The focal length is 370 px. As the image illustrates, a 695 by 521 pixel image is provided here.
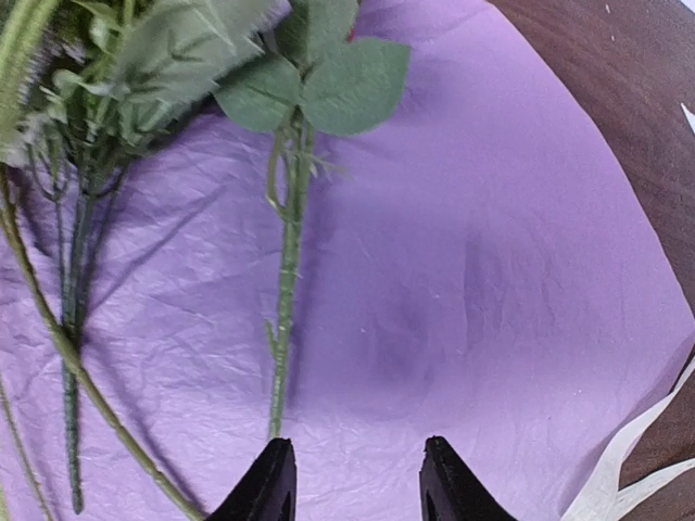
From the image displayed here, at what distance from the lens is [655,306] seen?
175 millimetres

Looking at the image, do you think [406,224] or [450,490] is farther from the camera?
[406,224]

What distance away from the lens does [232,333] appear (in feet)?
0.461

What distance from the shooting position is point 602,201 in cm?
17.3

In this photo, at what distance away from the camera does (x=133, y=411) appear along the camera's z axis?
130 millimetres

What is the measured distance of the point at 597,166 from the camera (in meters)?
0.174

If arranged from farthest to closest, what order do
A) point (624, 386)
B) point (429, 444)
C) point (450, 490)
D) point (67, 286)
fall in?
point (624, 386)
point (67, 286)
point (429, 444)
point (450, 490)

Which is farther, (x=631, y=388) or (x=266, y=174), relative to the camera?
(x=631, y=388)

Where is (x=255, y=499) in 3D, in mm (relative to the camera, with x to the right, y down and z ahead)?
(-20, 50, 63)

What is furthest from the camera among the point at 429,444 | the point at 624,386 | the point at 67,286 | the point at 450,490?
the point at 624,386

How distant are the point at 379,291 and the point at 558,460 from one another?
14.0cm

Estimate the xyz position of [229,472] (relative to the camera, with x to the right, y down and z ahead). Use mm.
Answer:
(-54, 93, 136)

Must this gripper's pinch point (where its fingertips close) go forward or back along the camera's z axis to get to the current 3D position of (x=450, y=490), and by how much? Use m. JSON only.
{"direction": "back", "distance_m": 0.025}

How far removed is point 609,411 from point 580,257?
0.094 metres

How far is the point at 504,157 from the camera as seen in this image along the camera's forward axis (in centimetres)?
16.2

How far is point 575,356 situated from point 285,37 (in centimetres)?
19.7

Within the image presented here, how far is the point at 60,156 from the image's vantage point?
0.104 metres

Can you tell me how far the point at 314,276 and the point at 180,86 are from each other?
0.087m

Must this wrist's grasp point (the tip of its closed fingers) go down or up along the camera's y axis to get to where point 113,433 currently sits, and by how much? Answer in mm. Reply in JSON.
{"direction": "down", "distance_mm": 23}

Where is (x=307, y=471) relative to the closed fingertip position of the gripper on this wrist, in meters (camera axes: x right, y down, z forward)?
(-0.021, 0.038, 0.048)

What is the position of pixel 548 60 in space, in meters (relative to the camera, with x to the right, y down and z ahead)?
(0.117, -0.119, 0.177)

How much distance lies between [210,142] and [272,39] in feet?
0.166

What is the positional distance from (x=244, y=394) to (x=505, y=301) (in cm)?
12.1

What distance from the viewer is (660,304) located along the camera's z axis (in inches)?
6.95

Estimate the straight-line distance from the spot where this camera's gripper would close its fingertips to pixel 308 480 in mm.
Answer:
67

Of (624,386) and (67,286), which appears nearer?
(67,286)

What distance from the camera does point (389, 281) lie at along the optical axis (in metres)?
0.151
